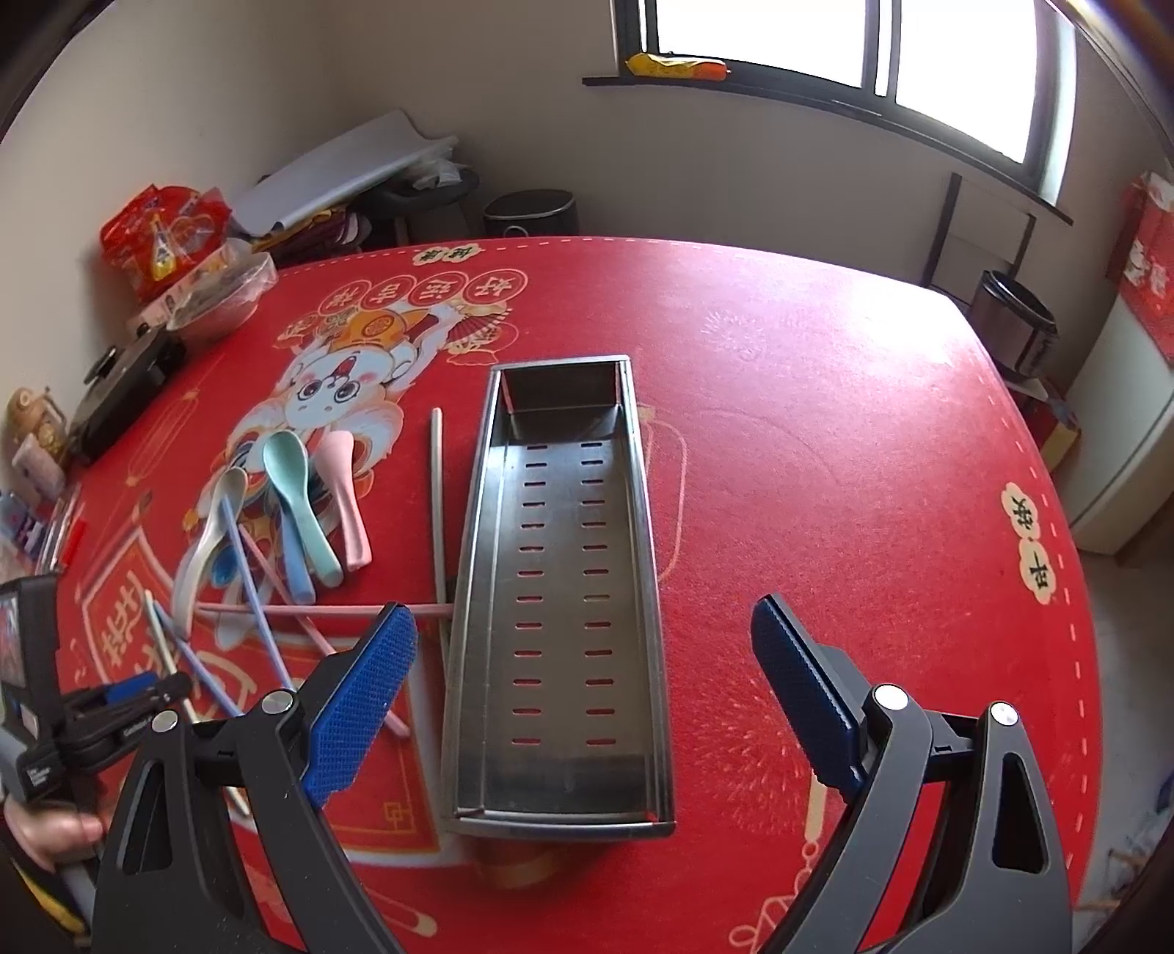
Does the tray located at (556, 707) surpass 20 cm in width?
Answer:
no
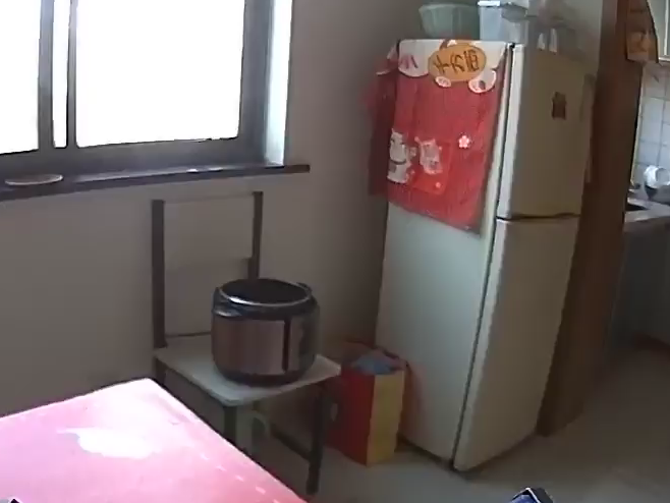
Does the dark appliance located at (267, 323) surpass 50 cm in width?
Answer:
no
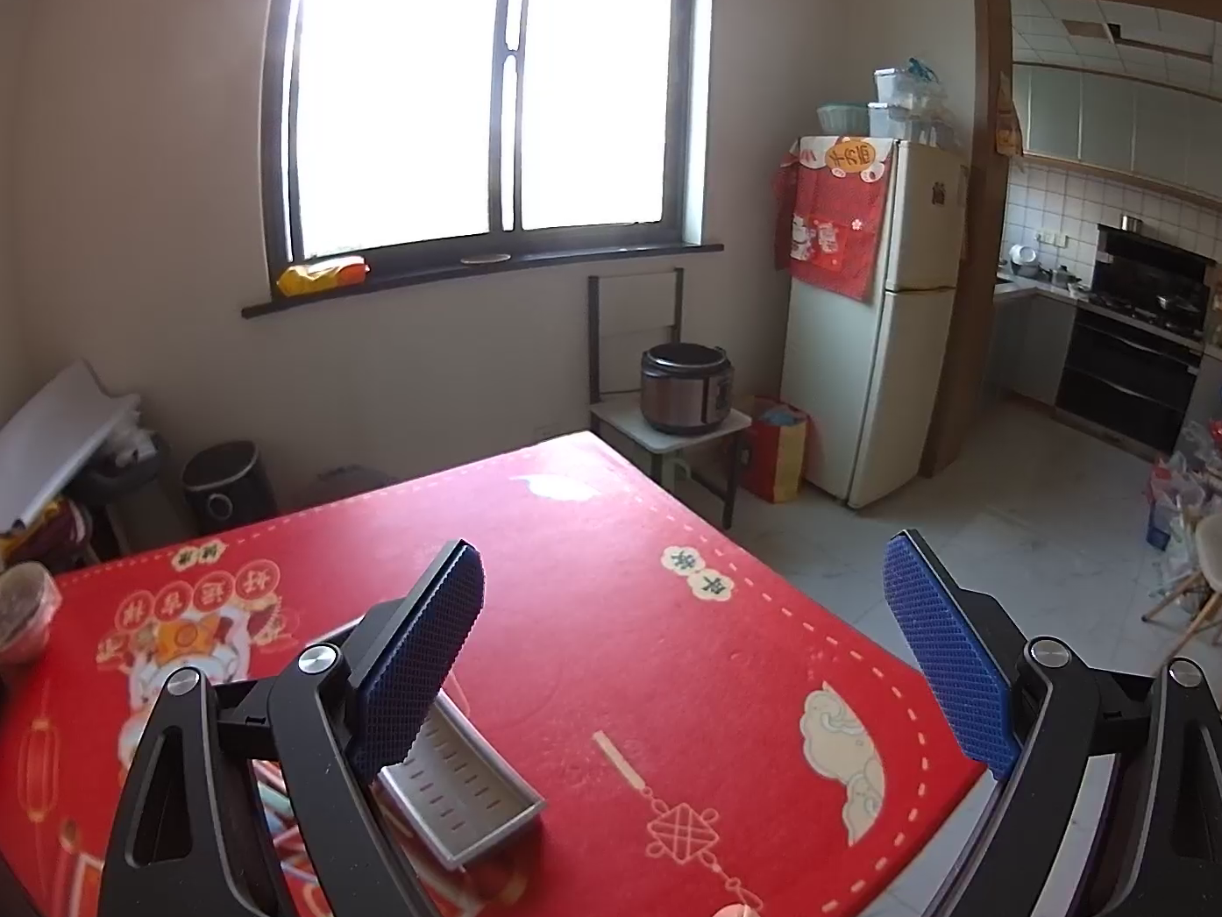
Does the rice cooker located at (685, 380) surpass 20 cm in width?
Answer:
yes
